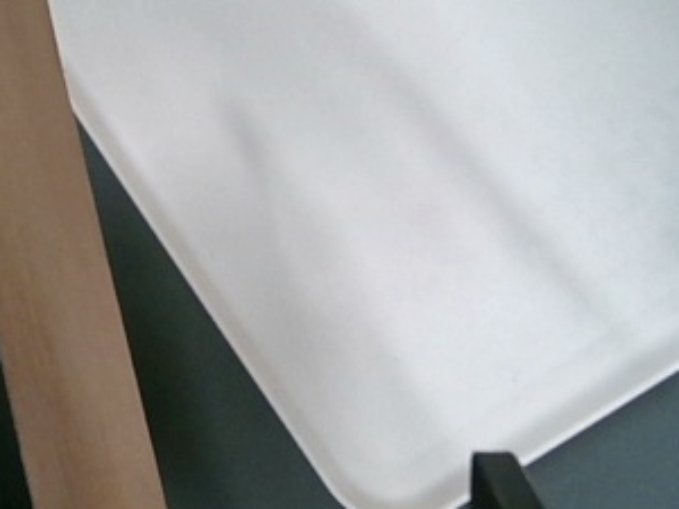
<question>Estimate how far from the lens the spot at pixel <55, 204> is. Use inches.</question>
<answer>It's roughly 8.8 inches from the lens.</answer>
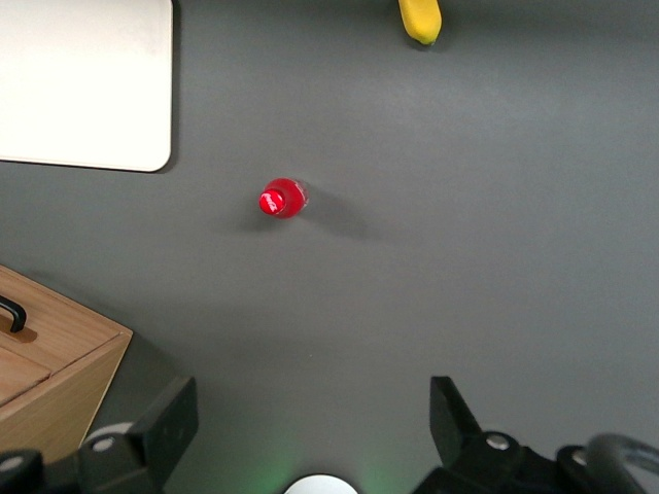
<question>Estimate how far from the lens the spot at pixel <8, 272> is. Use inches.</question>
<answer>It's roughly 25.0 inches from the lens.</answer>
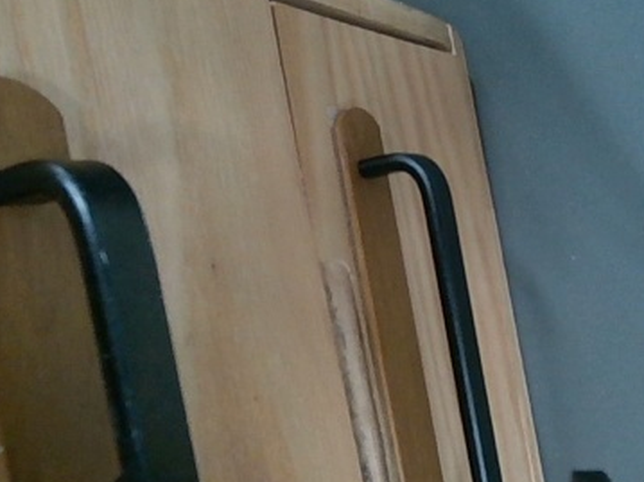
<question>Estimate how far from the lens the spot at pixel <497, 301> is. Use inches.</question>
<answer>It's roughly 14.0 inches from the lens.</answer>
